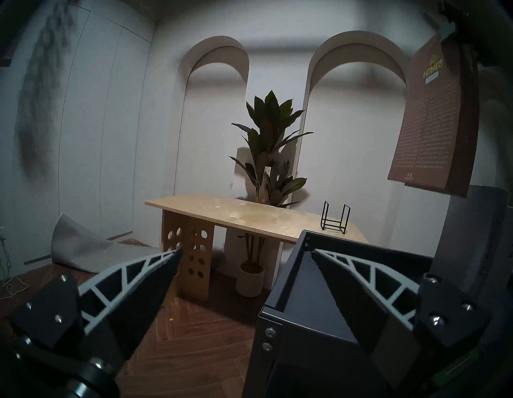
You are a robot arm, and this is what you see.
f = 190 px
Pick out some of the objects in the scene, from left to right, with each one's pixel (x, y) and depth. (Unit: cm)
- grey rolled mat: [72, 245]; 135.8 cm
- white plant pot: [248, 284]; 148.0 cm
- green potted plant: [272, 183]; 148.7 cm
- dark grey metal box: [303, 345]; 18.1 cm
- black wire rack: [326, 223]; 113.3 cm

